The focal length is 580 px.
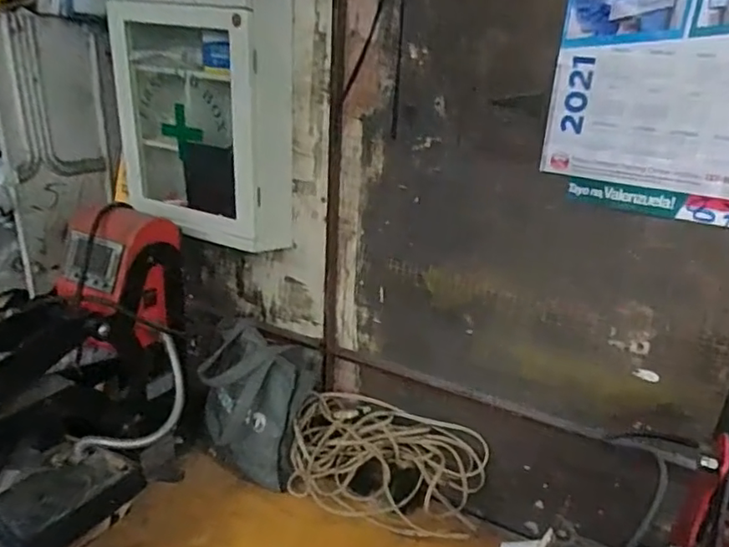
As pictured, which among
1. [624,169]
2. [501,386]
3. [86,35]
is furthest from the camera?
[86,35]

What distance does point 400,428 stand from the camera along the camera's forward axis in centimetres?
104.9

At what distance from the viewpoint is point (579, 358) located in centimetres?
88.5

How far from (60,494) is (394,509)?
515mm

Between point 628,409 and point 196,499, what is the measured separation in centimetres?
77.7

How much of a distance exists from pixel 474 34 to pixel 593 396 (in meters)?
0.581

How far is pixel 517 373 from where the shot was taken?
953 millimetres

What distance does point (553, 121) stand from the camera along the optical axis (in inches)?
31.99

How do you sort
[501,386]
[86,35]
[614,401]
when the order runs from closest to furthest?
[614,401], [501,386], [86,35]

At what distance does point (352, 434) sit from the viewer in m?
1.022

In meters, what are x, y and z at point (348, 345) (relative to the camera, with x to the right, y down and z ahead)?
(-0.030, 0.141, 1.102)

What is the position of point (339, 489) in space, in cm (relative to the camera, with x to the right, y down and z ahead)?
(-4.7, 40.4, 105.0)

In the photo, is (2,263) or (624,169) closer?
(624,169)

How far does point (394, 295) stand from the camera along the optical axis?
1021mm

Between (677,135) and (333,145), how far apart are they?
0.529 meters

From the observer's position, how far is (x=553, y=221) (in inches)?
33.79

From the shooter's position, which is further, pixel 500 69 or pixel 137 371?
pixel 137 371

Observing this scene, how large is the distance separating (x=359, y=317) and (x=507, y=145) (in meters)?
0.406

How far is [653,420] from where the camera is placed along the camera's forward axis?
0.849 metres

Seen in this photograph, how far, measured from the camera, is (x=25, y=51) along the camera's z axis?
988mm

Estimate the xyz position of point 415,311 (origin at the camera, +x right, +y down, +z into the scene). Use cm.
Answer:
(9.3, 6.9, 101.7)

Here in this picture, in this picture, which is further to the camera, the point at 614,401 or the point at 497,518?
the point at 497,518

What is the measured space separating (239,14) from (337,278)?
44.7 cm
